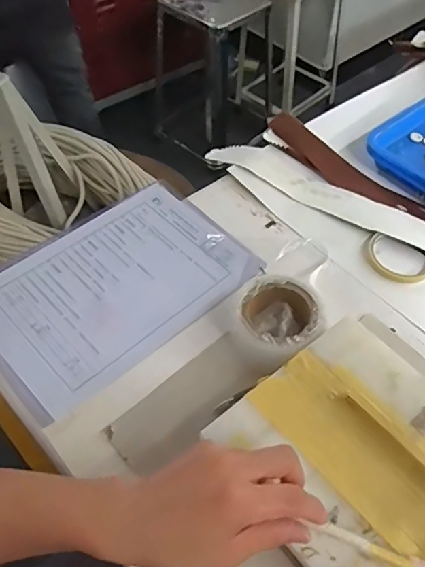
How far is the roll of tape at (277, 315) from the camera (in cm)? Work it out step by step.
Edge pixels: (274, 274), (274, 368)
Real span ≈ 10.6 cm
Span in pixels = 368 − 274 = 94 px
Focal length ≈ 490 px
Depth = focal length × real span / span in pixels = 490 × 10.6 / 94 = 55.3 cm
